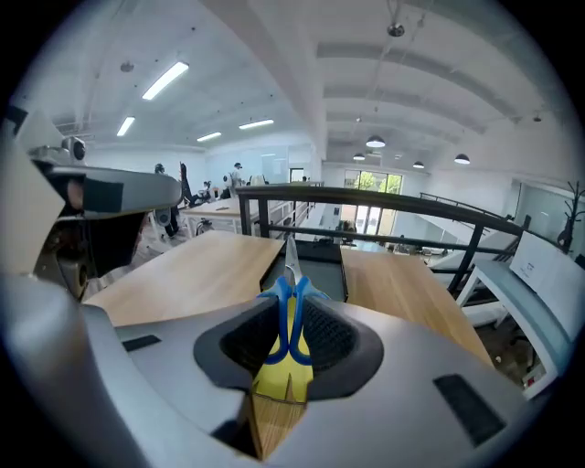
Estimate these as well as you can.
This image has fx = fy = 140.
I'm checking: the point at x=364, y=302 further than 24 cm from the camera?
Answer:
Yes.
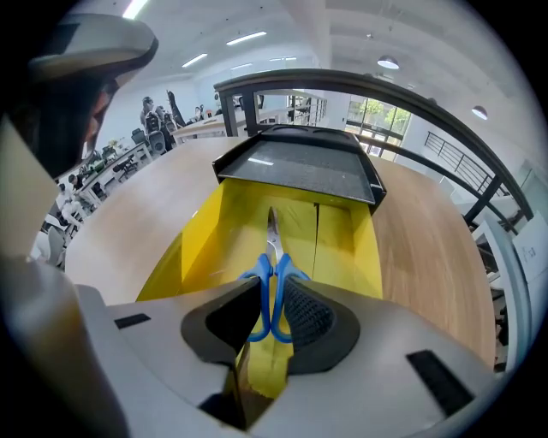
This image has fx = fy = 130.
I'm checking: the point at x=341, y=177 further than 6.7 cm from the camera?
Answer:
Yes.
